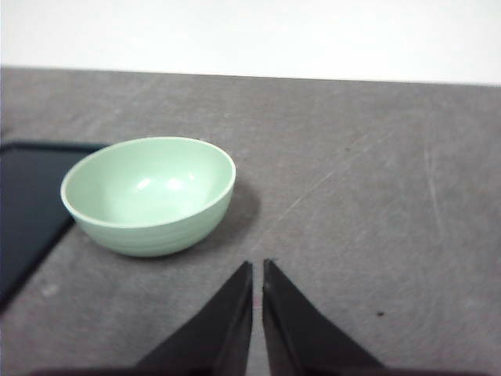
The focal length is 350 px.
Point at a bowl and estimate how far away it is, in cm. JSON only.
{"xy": [149, 194], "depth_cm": 35.9}
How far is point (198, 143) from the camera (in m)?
0.344
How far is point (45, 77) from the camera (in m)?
0.678
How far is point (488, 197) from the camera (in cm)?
36.4
